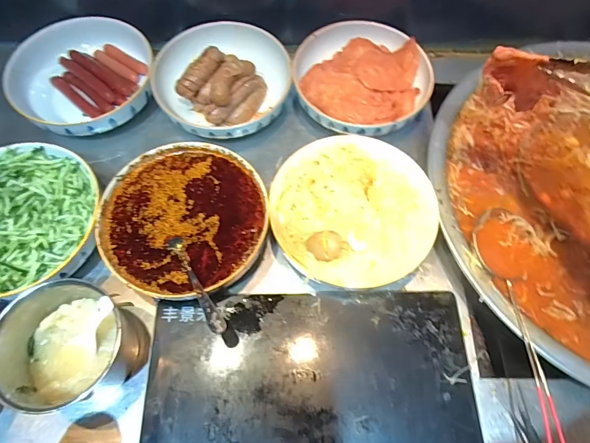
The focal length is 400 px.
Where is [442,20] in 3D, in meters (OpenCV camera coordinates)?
(0.293, -0.398, 0.792)

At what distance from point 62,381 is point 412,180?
20.69 inches

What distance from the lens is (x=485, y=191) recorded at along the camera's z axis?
0.581 m

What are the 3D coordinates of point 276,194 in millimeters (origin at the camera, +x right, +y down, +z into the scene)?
(-26, -39, 572)

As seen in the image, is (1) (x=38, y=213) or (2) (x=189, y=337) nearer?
(2) (x=189, y=337)

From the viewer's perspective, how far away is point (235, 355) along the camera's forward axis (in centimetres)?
50.2

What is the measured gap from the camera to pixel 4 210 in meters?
0.554

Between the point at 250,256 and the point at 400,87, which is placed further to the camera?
the point at 400,87

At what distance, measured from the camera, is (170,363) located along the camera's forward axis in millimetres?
497

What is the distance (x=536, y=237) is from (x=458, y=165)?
14.7 centimetres

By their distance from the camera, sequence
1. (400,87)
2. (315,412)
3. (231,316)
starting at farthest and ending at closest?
(400,87), (231,316), (315,412)

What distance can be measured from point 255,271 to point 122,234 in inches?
7.40

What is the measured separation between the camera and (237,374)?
493 mm

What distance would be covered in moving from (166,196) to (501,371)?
0.507 metres

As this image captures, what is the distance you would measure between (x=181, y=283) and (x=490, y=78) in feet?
1.455

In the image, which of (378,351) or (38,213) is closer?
(378,351)

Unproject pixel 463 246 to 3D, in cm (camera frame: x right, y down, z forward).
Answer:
(22.3, 3.3, 53.1)

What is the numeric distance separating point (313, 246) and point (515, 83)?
0.319 metres

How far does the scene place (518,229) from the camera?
0.553 m

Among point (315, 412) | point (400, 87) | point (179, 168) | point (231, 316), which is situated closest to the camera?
point (315, 412)

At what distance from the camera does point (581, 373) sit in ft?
1.523

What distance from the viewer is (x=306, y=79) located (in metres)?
0.668

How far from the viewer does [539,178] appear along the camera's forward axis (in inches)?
23.36
